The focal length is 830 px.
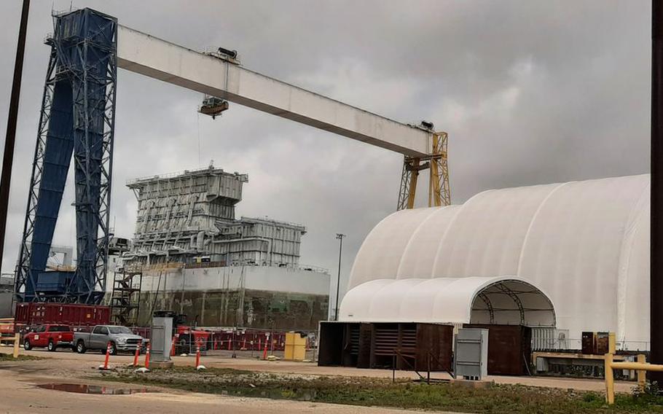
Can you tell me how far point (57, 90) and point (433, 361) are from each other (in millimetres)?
40493

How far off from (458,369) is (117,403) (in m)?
11.4

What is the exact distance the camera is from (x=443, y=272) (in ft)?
167

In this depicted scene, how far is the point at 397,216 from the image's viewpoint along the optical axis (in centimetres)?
6056

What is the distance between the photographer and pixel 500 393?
68.4ft

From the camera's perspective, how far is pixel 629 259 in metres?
42.0

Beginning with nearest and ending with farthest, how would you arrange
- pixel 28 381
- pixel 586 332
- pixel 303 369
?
pixel 28 381, pixel 303 369, pixel 586 332

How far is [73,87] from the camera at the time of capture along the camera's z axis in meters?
61.0

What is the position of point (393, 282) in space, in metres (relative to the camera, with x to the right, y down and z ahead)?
(3.69, 4.46, 48.97)

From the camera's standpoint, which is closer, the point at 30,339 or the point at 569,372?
the point at 569,372

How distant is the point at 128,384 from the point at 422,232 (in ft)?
115

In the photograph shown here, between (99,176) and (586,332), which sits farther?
(99,176)

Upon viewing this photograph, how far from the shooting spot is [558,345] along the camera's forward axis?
42.8m

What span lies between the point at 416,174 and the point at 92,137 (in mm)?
30998

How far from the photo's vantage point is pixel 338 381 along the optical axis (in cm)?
2522

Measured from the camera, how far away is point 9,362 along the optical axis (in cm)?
3244

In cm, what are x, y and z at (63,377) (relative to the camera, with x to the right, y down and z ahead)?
(-799, 510, 2469)

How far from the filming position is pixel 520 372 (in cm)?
3566

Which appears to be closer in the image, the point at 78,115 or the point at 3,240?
the point at 3,240

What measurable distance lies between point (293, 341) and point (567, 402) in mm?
28957

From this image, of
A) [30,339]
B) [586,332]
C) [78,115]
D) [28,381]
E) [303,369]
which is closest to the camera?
[28,381]

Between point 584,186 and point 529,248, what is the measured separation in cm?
544

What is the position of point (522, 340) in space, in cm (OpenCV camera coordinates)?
(830, 583, 3606)
